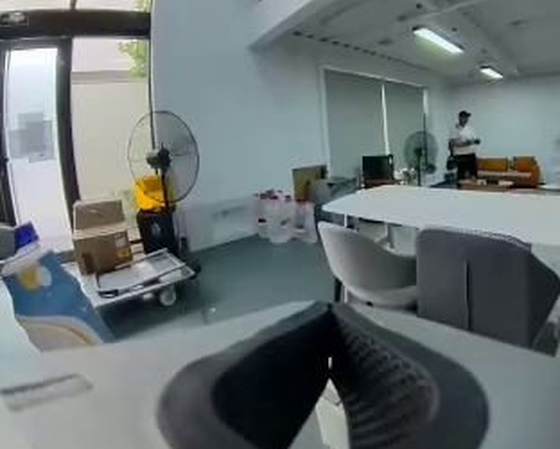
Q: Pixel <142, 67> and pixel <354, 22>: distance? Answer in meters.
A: 2.77 m
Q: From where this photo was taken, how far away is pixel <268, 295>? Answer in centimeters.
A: 211 cm
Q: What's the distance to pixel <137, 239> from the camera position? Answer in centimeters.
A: 327 cm
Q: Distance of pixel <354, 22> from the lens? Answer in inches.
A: 112 in
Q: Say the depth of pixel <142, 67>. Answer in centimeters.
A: 285 cm
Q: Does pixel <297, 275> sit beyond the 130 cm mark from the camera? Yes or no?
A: yes
